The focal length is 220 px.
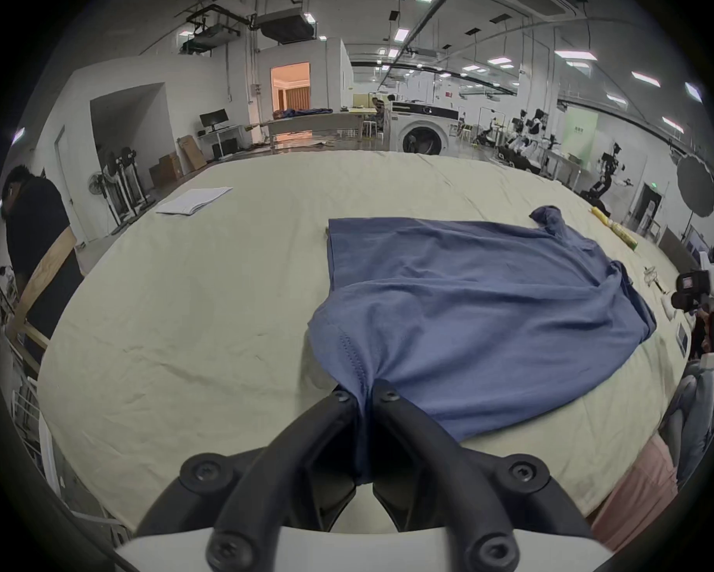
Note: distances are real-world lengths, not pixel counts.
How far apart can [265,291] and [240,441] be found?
6.37 inches

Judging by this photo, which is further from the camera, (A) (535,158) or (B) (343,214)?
(A) (535,158)

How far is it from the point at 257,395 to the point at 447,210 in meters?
0.431

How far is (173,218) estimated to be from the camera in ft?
1.311

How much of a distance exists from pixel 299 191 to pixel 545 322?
1.642 feet

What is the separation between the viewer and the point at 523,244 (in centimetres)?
30.0

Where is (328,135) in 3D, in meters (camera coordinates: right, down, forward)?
(-0.788, -3.970, 4.948)

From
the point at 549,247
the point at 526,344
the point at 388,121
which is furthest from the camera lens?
the point at 388,121

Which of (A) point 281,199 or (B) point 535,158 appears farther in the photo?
(B) point 535,158

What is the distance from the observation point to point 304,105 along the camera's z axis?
4.881 m

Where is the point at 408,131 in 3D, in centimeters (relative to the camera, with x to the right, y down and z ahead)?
(42.4, -130.0, 152.3)

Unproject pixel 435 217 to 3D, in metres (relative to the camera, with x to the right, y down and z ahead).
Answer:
(0.142, -0.125, 0.373)

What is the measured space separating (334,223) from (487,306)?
24.2 centimetres

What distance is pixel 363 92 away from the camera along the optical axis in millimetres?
4991

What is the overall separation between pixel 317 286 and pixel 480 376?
0.190 meters

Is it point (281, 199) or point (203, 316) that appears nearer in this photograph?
point (203, 316)

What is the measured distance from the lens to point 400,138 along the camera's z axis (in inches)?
61.61

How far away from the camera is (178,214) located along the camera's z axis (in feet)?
1.348

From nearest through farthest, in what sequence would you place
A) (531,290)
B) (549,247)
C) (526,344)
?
(526,344) < (531,290) < (549,247)

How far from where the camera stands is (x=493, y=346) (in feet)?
0.566

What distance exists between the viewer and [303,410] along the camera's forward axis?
0.505ft

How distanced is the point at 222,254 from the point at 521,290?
40.2 centimetres

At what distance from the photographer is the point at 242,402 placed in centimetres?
15.3
